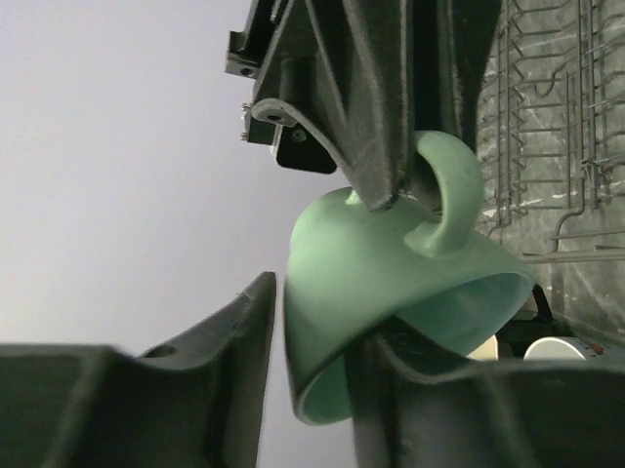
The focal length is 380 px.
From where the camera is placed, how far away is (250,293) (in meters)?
0.120

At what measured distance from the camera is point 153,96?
0.683 meters

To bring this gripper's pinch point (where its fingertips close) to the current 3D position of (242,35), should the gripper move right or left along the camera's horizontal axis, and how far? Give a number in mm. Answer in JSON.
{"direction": "left", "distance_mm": 33}

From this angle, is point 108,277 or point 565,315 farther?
point 108,277

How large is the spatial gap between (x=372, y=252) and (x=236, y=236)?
2.038 ft

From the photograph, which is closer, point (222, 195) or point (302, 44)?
point (302, 44)

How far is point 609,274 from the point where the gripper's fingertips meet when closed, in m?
0.346

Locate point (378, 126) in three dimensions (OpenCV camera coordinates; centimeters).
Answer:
(1.7, -2.8, 9.5)

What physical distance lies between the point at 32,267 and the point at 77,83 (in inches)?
12.65

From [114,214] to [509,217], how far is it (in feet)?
2.010

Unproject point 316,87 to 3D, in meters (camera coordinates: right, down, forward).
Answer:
(0.002, -0.058, 0.147)

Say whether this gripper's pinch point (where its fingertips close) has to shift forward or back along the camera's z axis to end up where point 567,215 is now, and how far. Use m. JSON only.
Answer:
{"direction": "forward", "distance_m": 0.252}

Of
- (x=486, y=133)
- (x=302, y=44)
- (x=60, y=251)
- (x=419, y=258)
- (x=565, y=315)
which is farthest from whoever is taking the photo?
(x=60, y=251)

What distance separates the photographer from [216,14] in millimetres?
724

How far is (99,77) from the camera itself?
0.661 meters

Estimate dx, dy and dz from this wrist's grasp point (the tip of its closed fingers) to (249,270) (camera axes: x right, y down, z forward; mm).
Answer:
(-116, 44, 557)

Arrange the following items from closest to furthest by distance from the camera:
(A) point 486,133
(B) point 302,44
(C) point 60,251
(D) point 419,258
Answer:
(D) point 419,258, (B) point 302,44, (A) point 486,133, (C) point 60,251

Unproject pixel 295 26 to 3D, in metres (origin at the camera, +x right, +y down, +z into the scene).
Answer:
(-0.006, -0.077, 0.139)

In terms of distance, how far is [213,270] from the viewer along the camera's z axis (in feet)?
2.260

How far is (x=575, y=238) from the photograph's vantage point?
391mm

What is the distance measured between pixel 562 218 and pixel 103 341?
453 millimetres

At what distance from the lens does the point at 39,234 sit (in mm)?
622

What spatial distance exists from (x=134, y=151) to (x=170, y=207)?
0.378 feet

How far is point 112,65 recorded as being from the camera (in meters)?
0.668

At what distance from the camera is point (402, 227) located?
104 millimetres

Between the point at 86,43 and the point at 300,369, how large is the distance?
771 millimetres

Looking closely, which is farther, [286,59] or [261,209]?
[261,209]
